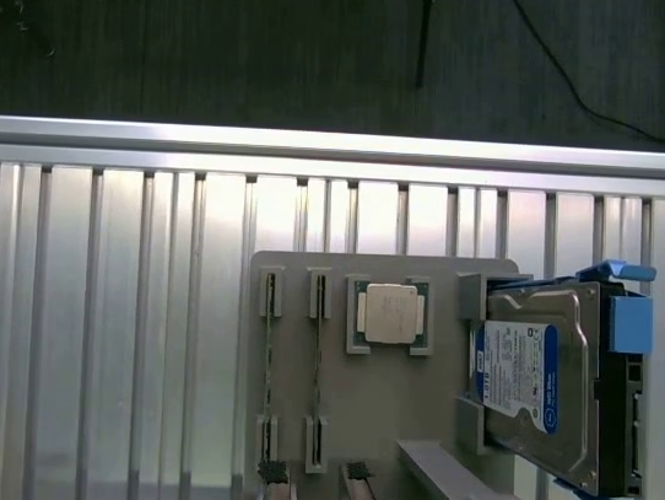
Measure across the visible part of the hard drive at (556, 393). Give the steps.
Actual span ≈ 10.1 cm
Edge pixels: (555, 475), (558, 283)
Span in the image = √((558 − 555)² + (475 − 283)²) = 192 px
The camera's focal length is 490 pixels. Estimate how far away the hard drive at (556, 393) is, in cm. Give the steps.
Distance from the camera = focal length × actual span ÷ span in the image = 490 × 10.1 ÷ 192 = 25.8 cm
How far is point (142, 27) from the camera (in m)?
1.219
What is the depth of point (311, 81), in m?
1.225
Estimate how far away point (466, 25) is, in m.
1.261
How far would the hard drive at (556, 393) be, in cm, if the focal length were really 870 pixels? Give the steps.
Distance from the camera = focal length × actual span ÷ span in the image = 870 × 10.1 ÷ 192 = 45.8 cm
